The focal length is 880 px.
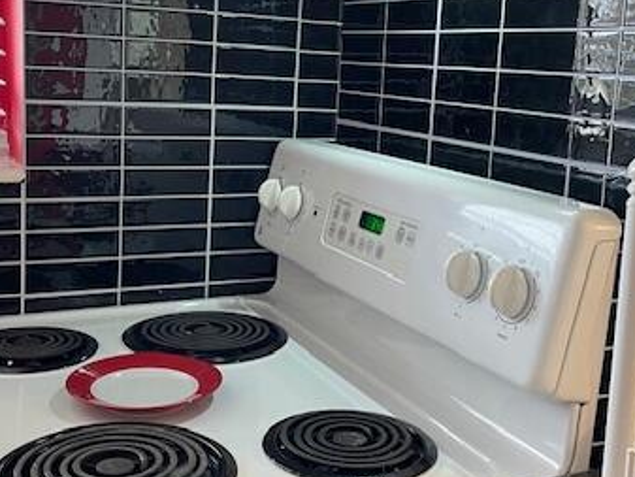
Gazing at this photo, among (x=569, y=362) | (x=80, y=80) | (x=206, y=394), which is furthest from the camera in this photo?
(x=80, y=80)

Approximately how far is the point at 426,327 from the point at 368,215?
0.64ft

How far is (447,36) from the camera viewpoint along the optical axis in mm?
1197

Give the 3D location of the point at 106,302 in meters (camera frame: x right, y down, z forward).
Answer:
(-0.32, 0.10, 1.35)

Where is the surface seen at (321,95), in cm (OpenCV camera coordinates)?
(1, -24, 144)

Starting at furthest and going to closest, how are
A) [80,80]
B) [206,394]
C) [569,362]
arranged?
1. [80,80]
2. [206,394]
3. [569,362]

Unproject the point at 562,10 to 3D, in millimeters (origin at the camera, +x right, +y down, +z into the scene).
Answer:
(280, -261, 1004)

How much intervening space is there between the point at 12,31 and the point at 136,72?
0.20 meters

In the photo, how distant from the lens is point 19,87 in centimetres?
126

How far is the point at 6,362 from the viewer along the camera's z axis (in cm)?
111

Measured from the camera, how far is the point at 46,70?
1249mm

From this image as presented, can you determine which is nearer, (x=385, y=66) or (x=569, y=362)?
(x=569, y=362)

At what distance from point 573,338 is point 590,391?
0.06 meters

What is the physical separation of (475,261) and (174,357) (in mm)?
417

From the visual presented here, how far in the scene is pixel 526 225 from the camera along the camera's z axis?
0.89m

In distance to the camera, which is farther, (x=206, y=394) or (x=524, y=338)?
(x=206, y=394)

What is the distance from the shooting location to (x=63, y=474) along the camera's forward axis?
84 cm

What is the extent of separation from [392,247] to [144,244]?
456 mm

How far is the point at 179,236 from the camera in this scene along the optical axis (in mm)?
1381

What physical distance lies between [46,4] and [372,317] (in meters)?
0.63

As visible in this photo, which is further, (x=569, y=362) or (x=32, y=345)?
(x=32, y=345)

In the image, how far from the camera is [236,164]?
4.60 feet

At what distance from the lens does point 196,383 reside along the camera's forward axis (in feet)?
3.49
